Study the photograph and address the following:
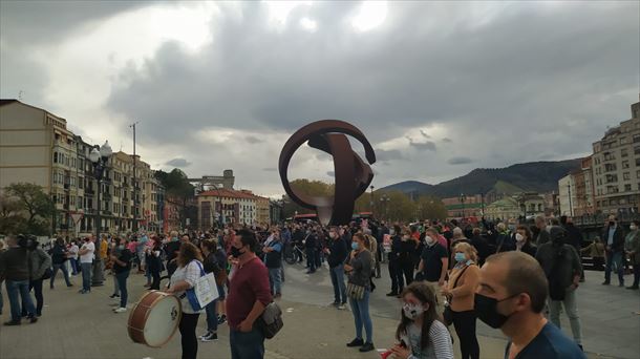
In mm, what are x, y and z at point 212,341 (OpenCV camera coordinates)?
(-1903, 2868, 8070)

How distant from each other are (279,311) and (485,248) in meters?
7.88

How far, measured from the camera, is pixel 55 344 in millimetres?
8055

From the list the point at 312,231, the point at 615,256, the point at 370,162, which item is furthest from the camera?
the point at 370,162

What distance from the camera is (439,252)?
7.58 metres

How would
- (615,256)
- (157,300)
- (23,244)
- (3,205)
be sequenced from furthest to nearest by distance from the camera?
(3,205)
(615,256)
(23,244)
(157,300)

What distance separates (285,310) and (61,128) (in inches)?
2556

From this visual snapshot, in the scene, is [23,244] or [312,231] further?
[312,231]

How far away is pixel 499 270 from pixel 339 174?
1133 inches

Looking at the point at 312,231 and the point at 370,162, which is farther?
the point at 370,162

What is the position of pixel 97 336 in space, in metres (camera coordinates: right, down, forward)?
(-4.19, 2.95, 8.57)

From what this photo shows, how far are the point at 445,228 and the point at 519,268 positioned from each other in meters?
14.3

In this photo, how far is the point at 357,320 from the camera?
23.9 ft

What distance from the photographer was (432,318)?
12.0 ft

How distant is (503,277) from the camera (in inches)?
78.8

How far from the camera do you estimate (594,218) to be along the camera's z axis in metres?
55.6

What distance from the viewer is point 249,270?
183 inches

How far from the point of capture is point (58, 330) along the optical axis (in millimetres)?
9281

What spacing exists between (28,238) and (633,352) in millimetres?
11871

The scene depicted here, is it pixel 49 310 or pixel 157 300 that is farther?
pixel 49 310

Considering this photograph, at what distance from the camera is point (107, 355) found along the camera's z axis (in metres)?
7.25

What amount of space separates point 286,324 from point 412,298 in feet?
19.3

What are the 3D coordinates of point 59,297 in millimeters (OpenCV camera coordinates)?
(-7990, 3617, 13977)
